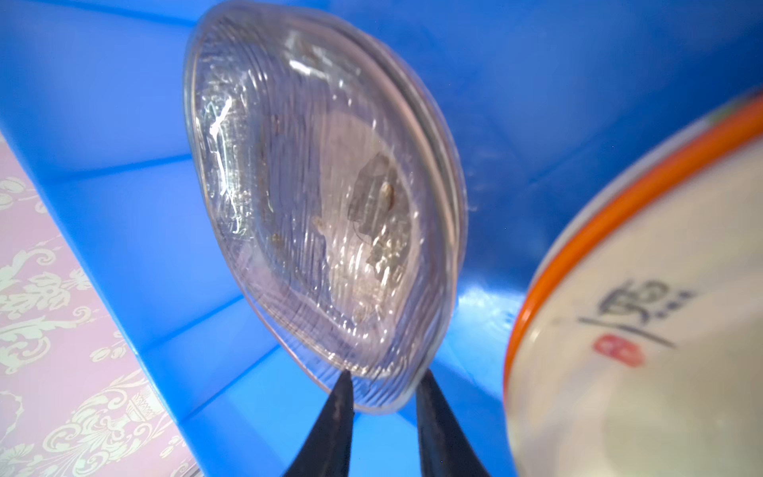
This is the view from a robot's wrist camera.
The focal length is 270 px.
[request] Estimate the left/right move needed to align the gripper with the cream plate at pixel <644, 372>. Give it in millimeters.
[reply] Right 55 mm
